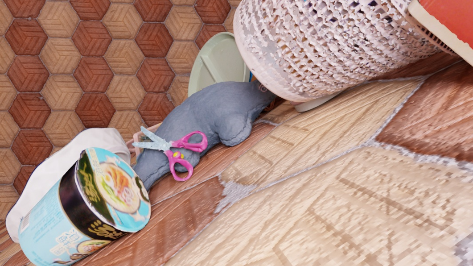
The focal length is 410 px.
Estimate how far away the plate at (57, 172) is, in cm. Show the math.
Edge pixels: (5, 220), (122, 137)
Actual size ≈ 21.1 cm
Size in the image = sqrt((122 - 5)^2 + (220 - 137)^2) = 143 px
Distance = focal length * actual size / size in the image = 410 * 21.1 / 143 = 60.5 cm
